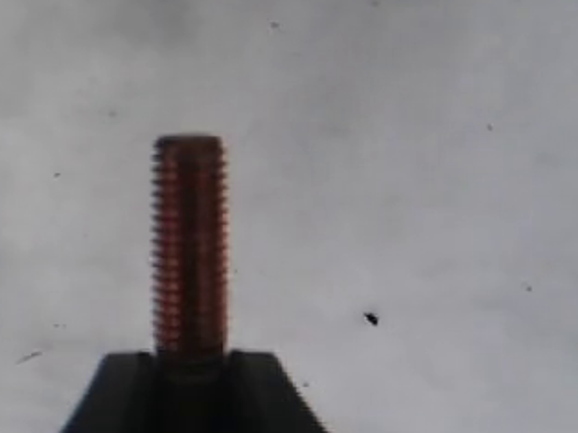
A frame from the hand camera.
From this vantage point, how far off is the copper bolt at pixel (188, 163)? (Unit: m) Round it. 0.11 metres
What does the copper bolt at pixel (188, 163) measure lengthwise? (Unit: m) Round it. 0.03 metres
